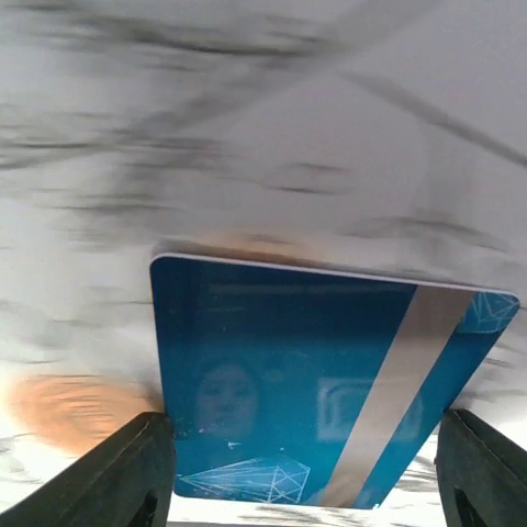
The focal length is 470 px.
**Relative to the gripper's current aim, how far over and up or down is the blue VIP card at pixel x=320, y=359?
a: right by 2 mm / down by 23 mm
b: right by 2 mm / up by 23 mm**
b

